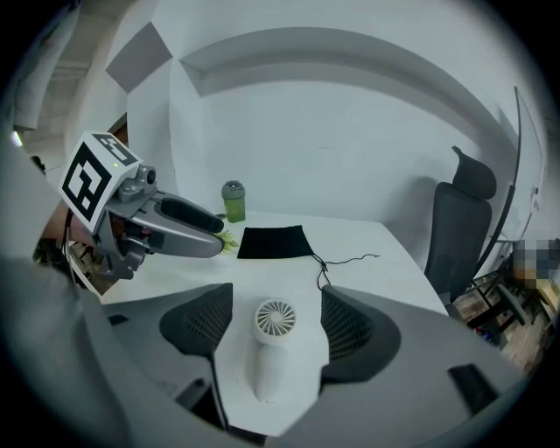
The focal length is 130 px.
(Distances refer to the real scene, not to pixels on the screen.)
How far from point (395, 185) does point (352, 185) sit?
22.6 centimetres

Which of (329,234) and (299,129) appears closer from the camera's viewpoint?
(329,234)

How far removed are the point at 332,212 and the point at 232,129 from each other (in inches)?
23.81

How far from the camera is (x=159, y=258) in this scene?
0.30m

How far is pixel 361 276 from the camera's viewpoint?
268mm

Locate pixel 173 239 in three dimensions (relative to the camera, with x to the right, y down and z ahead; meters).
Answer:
(-0.102, 0.018, 0.108)

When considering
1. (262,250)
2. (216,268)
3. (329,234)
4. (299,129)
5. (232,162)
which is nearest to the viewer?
(216,268)

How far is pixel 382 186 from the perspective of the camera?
0.50m

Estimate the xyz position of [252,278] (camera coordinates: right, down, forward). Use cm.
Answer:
(-5.7, 12.5, 26.9)

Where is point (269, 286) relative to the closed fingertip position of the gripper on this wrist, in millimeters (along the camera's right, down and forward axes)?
(-13, 81, 146)

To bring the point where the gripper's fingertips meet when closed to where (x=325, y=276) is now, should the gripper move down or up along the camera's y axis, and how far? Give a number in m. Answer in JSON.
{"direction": "down", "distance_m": 0.070}

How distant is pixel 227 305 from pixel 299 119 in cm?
61.0

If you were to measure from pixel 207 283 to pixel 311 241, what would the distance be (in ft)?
0.98

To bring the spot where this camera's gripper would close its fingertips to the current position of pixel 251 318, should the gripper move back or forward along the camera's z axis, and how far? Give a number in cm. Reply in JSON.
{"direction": "forward", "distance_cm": 8.4}

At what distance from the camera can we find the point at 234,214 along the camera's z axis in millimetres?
481

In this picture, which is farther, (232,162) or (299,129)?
(232,162)

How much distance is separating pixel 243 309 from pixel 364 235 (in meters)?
0.44

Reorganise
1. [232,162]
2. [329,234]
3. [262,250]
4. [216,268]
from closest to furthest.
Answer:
[216,268]
[262,250]
[329,234]
[232,162]

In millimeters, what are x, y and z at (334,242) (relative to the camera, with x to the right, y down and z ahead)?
(173, 67, 388)

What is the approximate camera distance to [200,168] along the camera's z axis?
57.1 centimetres

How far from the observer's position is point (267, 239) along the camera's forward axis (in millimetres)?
388

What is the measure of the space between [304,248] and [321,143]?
0.43m

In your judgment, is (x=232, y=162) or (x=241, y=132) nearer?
(x=241, y=132)

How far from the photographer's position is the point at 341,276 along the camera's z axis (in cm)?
27.1

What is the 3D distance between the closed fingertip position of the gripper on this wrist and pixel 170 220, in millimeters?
120

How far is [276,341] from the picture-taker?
0.453 feet

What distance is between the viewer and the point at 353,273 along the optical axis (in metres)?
0.28
